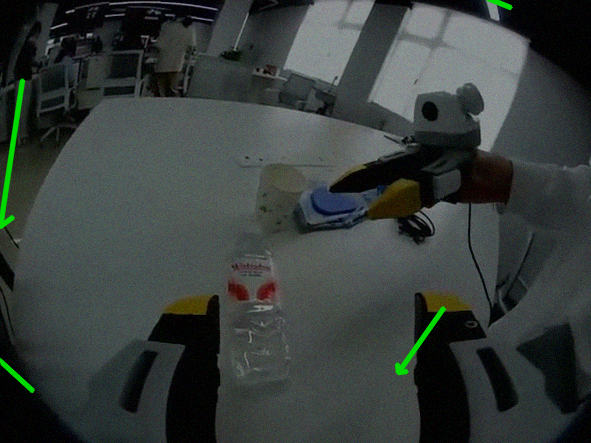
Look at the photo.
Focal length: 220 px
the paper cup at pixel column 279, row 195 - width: 0.057 m.
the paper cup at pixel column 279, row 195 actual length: 0.104 m.
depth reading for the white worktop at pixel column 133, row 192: 0.256 m.
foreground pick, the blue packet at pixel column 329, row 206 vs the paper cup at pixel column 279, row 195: The paper cup.
